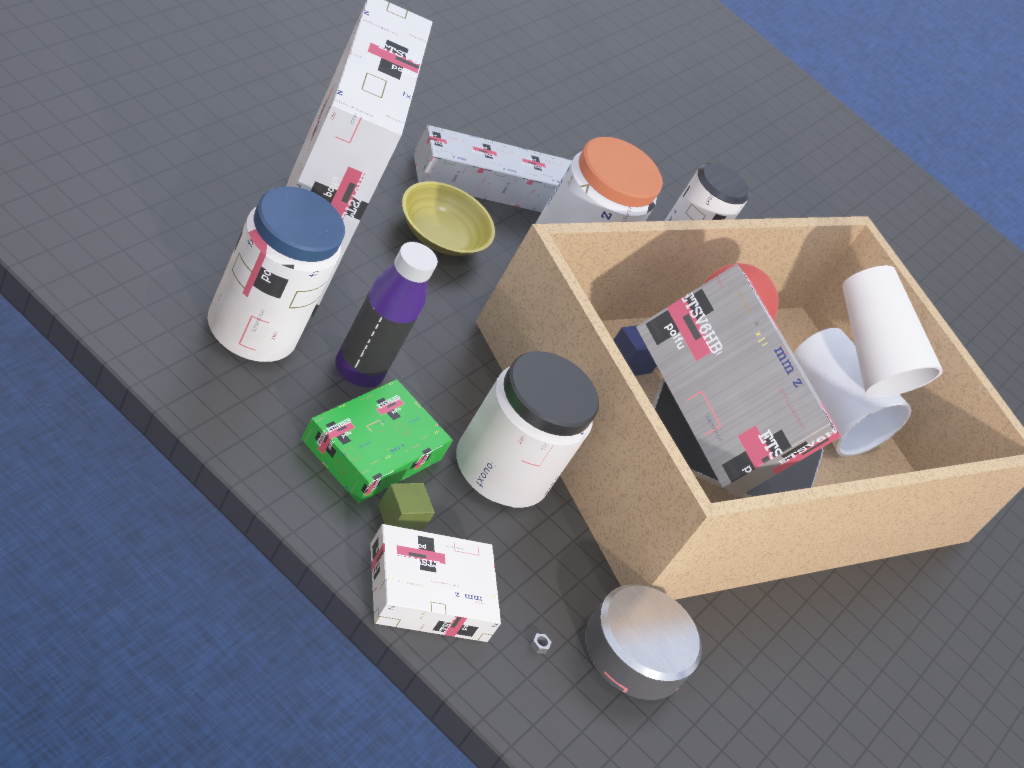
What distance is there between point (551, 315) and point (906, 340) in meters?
0.319

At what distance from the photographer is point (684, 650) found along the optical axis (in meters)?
1.235

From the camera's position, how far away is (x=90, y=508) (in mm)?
2260

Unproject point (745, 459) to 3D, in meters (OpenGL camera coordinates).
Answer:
(0.184, -0.060, -1.307)

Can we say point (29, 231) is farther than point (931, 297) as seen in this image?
No

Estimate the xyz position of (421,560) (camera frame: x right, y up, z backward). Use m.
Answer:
(-0.065, -0.128, -1.198)

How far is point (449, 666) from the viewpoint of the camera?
3.868ft

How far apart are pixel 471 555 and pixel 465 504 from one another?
7.6 cm

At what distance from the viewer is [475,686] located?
3.861ft

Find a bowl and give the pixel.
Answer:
[447,218]

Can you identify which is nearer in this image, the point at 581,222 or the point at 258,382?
the point at 258,382

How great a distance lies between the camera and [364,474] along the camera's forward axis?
1230 millimetres

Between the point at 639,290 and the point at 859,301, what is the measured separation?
0.195 m

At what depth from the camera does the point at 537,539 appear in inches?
51.07

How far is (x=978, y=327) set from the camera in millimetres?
1775

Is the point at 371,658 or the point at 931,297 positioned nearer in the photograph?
the point at 371,658

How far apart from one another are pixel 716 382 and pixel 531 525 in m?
0.190

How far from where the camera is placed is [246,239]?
1.231m
